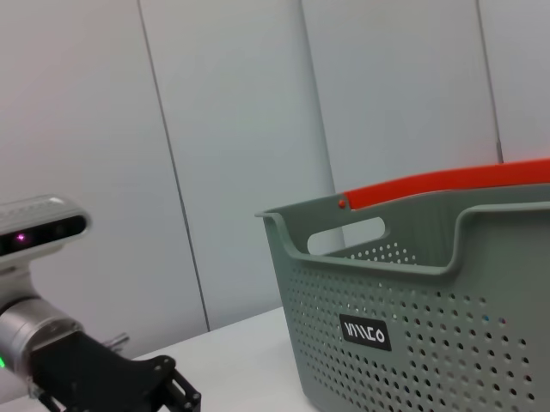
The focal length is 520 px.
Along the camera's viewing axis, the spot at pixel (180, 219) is 33.7 in out.
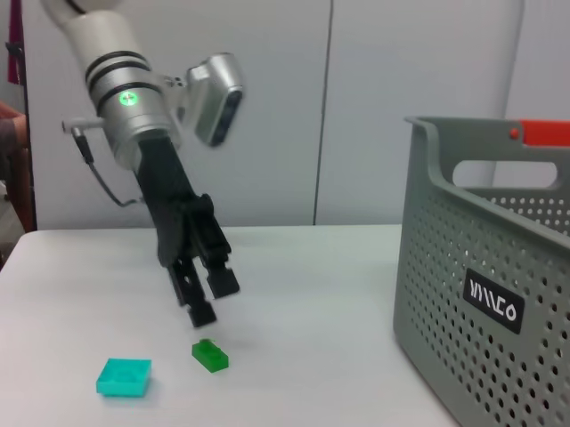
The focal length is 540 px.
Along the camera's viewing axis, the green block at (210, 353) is 17.0 in out.
